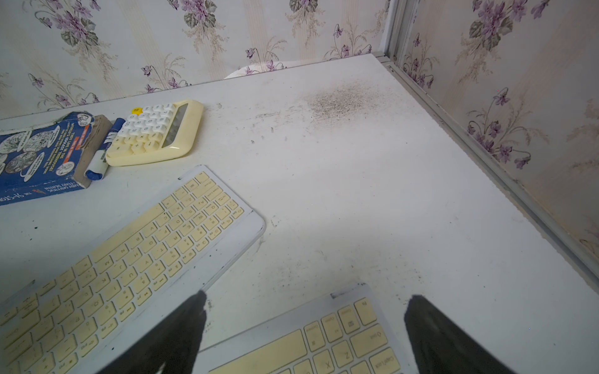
Operator: At what distance from the camera does point (134, 50) appear? Answer in meters.
Robot: 0.457 metres
Operator: nearer the camera? point (507, 211) or point (322, 357)
Robot: point (322, 357)
Operator: Find the depth of point (250, 193). Answer in meters.
Robot: 0.283 metres
